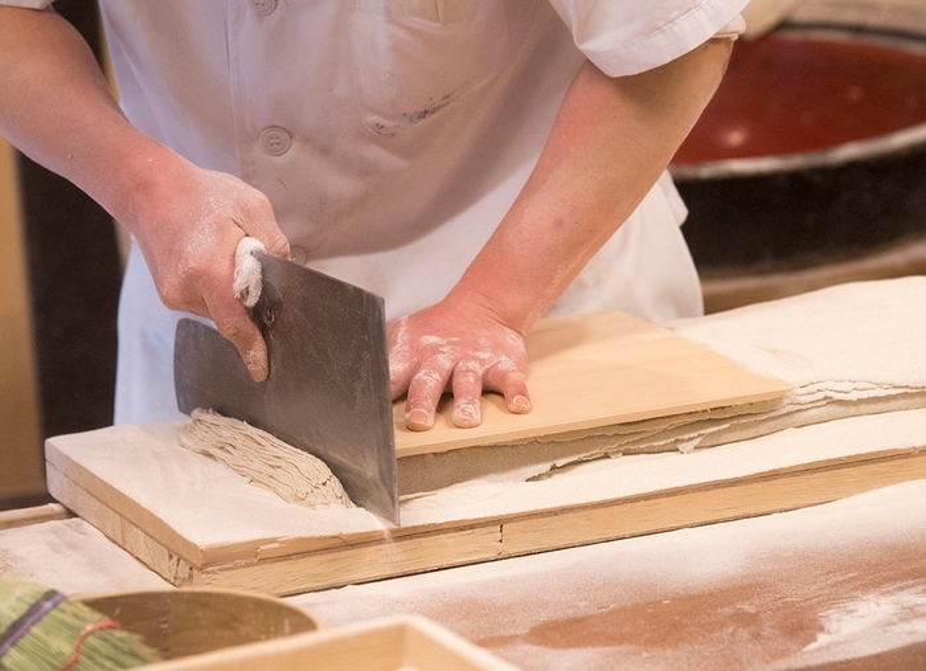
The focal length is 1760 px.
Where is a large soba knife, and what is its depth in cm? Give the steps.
Pixel: (306, 376)
Edge pixels: (181, 320), (398, 519)
Size in pixels = sqrt((398 - 181)^2 + (519 - 320)^2) = 294 px
Actual size: about 19.4 cm
Distance = focal length * actual size / size in pixels = 1760 * 19.4 / 294 = 116.1 cm
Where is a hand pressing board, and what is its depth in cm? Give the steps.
Pixel: (599, 384)
Edge pixels: (397, 420), (782, 380)
Size in pixels = sqrt((782 - 397)^2 + (420 - 380)^2) = 387 px
Actual size: about 28.1 cm
Distance = focal length * actual size / size in pixels = 1760 * 28.1 / 387 = 127.8 cm
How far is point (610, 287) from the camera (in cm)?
153.6
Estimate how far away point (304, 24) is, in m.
1.36
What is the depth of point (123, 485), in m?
1.18
